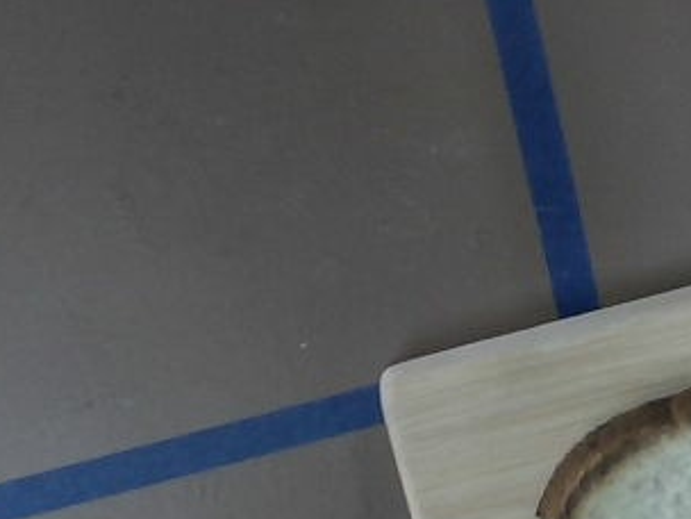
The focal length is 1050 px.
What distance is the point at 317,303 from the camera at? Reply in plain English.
Somewhere near 243 mm.
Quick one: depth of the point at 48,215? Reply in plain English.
Roughly 242 mm from the viewpoint.
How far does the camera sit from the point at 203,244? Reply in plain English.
It's roughly 242 mm from the lens.
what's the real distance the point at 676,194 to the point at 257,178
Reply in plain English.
It's about 94 mm.
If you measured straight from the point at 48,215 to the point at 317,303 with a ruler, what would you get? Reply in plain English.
Around 63 mm.
